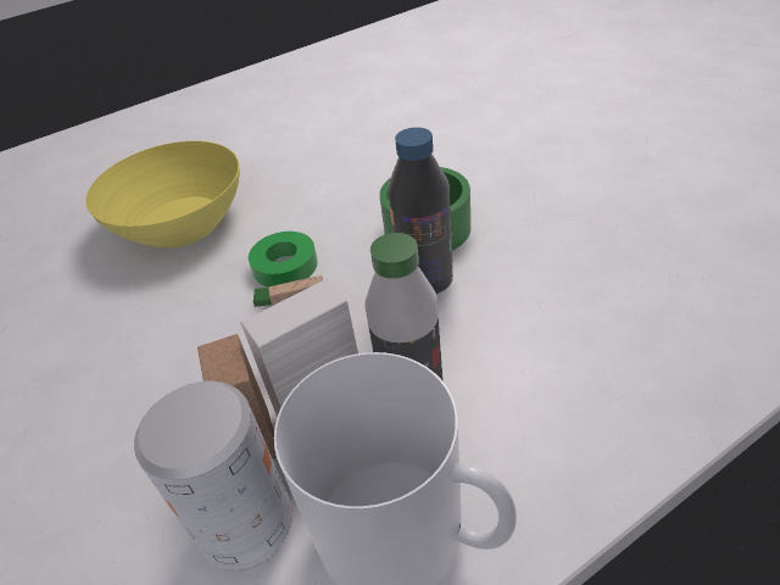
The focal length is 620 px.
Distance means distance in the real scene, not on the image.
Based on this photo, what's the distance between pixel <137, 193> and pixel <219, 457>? ~48.5 cm
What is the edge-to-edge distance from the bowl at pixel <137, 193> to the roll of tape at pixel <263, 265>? ~5.4 cm
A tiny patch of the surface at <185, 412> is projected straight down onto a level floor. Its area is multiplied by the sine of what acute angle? ~90 degrees
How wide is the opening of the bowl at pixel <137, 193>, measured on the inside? ~16.2 cm
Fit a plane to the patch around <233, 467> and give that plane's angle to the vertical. ~0 degrees
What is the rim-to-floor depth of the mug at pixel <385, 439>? ~11.8 cm
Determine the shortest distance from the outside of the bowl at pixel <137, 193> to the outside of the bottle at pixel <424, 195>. ~19.3 cm
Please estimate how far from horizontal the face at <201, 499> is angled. ~90 degrees
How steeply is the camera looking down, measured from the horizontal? ~43 degrees
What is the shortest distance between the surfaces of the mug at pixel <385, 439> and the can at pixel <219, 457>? ~1.7 cm
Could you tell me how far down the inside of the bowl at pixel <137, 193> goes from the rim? ~5.5 cm
